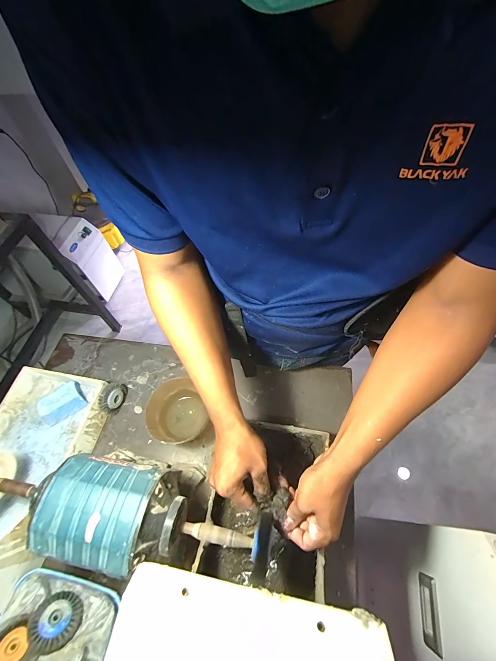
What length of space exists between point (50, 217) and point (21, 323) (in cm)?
61.4

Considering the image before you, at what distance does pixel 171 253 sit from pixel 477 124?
0.996 ft

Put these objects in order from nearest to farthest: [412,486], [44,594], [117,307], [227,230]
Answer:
[227,230], [44,594], [412,486], [117,307]

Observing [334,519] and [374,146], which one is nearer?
[374,146]

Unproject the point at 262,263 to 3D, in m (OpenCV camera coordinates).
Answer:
(0.017, -0.078, 0.338)

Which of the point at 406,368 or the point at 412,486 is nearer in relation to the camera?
the point at 406,368

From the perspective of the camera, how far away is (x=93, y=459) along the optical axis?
1.389ft

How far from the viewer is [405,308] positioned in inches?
15.06

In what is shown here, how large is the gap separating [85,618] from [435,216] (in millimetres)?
669

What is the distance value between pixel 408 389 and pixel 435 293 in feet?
0.388

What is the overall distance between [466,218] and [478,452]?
1351 millimetres

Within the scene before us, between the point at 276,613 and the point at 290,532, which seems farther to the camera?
the point at 290,532

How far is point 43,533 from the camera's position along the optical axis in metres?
0.360

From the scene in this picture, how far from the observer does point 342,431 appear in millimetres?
400

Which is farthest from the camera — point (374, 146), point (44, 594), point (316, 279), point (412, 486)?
point (412, 486)

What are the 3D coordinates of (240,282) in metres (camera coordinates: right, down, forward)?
(-0.009, -0.060, 0.360)

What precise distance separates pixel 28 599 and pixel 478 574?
2.199 feet

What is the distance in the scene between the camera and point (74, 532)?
1.176ft

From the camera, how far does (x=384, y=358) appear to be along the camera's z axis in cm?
38.5

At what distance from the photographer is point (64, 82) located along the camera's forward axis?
0.714ft

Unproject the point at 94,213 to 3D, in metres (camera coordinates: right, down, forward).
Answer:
(-0.900, -0.682, 1.696)

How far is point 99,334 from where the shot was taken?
1604 mm

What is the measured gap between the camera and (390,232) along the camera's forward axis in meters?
0.267
